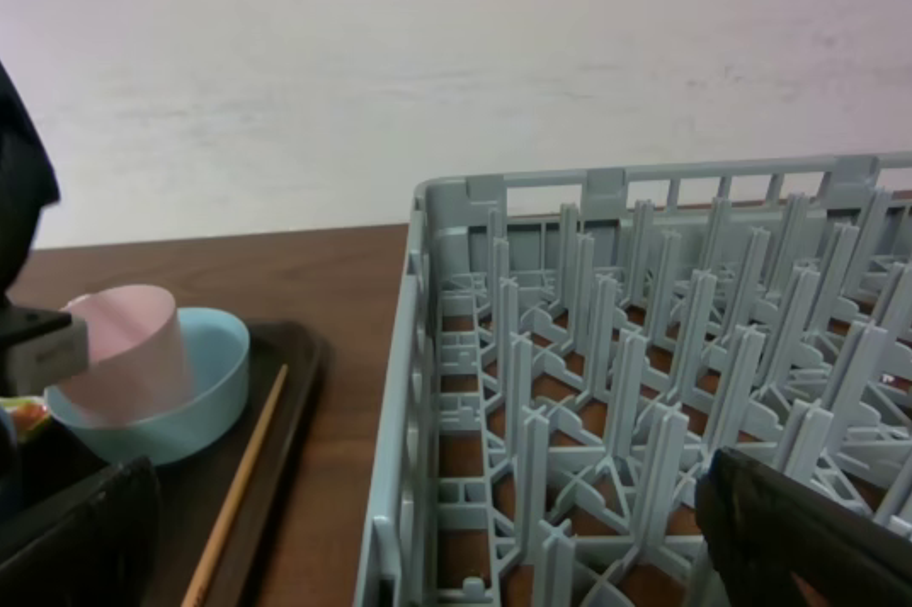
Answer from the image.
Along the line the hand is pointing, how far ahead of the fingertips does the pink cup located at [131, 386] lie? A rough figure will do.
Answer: 17 cm
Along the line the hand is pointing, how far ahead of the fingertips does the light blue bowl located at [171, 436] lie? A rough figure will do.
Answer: 18 cm
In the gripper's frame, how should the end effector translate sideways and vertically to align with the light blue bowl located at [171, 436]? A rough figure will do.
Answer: 14 cm left, 13 cm down
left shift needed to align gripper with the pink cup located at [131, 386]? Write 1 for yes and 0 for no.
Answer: 1
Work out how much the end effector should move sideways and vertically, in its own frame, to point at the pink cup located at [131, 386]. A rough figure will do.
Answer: 15 cm left, 9 cm down
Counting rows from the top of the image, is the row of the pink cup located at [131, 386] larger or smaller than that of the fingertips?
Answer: smaller
